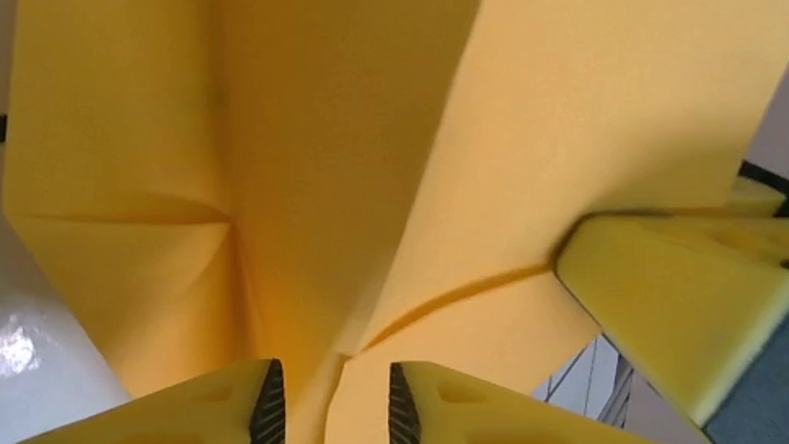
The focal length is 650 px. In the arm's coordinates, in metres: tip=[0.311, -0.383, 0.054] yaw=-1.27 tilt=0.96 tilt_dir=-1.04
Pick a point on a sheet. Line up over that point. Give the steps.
Sheet: pixel (348, 54)
Where the gripper would land: (155, 310)
Offset right in the picture: about 0.014 m
Offset up in the picture: about 0.047 m
Picture right, in the arm's axes = (cos(yaw), sin(yaw)) = (cos(-1.27), sin(-1.27)) = (0.296, -0.955)
Picture up, in the arm's axes = (-sin(yaw), cos(yaw)) = (0.955, 0.296)
Move = offset right * picture right + offset up * picture up = 0.014 * (0.296, -0.955) + 0.047 * (0.955, 0.296) = (0.049, 0.001) m
Goal = tip + move = (0.311, -0.383) + (0.049, 0.001) = (0.360, -0.382) m
Length of the move = sqrt(0.049^2 + 0.001^2) = 0.049 m
Lined up before moving (within 0.02 m)? 0.049 >= 0.02, so no
